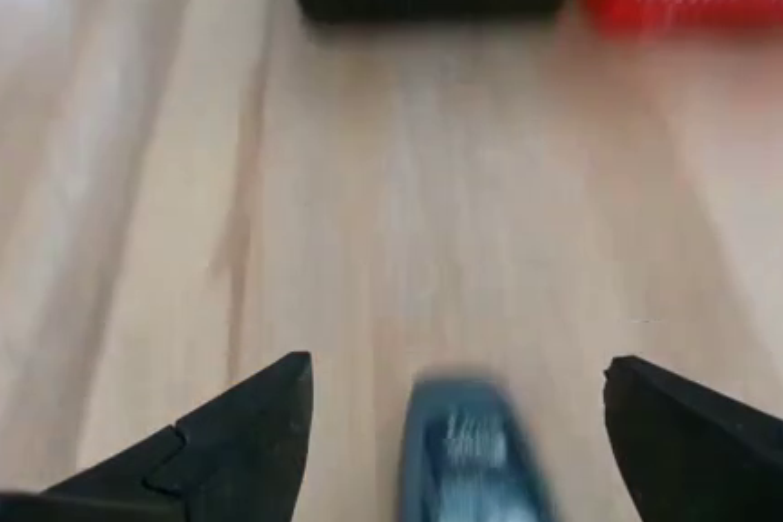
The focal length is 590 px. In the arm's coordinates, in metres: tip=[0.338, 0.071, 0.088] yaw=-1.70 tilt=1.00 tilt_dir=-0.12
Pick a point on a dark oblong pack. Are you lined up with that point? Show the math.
Dark oblong pack: pixel (475, 486)
Where the gripper would land if lowered straight down: (441, 472)
Offset right in the picture ≈ 0.009 m
Offset up in the picture ≈ -0.004 m
Picture right, in the arm's axes = (cos(yaw), sin(yaw)) = (cos(-1.70), sin(-1.70)) = (-0.129, -0.992)
Picture up, in the arm's axes = (-sin(yaw), cos(yaw)) = (0.992, -0.129)
Move = offset right · picture right + offset up · picture up = 0.009 · (-0.129, -0.992) + (-0.004) · (0.992, -0.129) = (-0.005, -0.008) m
Goal = tip + move = (0.338, 0.071) + (-0.005, -0.008) = (0.333, 0.063) m
Distance to move = √((-0.005)² + (-0.008)²) = 0.009 m
Lined up (within 0.02 m)? 0.009 < 0.02, so yes
